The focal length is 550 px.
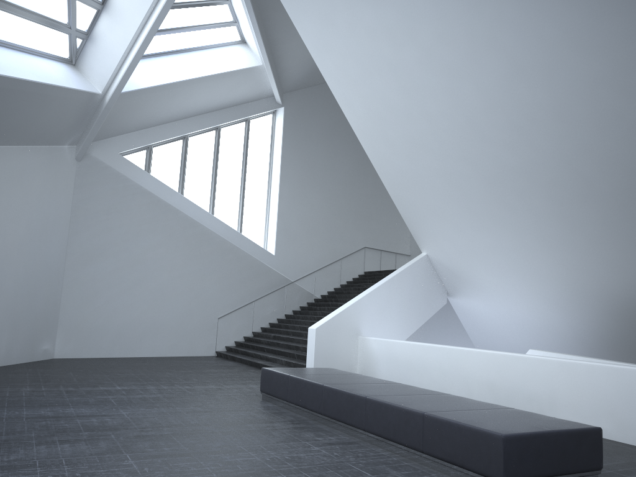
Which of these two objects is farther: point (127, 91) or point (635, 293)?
point (127, 91)

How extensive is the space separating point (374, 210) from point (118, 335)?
12.9m

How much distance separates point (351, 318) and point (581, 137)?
7.18 meters

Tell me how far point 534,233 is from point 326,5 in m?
6.65

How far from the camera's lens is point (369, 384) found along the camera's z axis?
8516 millimetres

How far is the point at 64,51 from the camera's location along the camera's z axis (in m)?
13.6

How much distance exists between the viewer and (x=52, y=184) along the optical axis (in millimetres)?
14596

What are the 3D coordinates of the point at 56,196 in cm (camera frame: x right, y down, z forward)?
(-704, -113, 1485)

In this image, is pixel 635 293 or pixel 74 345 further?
pixel 74 345

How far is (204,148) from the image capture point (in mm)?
19598

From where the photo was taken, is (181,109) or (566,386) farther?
(181,109)

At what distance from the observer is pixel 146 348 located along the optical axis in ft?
55.7

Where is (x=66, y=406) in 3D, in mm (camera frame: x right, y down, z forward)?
(-3829, 2554, 8373)

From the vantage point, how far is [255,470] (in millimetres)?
5567

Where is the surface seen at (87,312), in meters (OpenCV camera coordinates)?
(-6.61, 2.11, 15.78)

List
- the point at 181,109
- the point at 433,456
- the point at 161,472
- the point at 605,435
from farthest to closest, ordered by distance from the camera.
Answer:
the point at 181,109
the point at 605,435
the point at 433,456
the point at 161,472

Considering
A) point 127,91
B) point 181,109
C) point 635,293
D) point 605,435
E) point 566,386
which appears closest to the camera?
point 605,435

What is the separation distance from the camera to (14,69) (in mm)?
11181

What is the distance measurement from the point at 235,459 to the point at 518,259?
32.1ft

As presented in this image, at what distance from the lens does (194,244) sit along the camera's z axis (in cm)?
1838

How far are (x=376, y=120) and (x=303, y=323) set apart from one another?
26.6ft

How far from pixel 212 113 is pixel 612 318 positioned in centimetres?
1381

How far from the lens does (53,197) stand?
48.1 feet
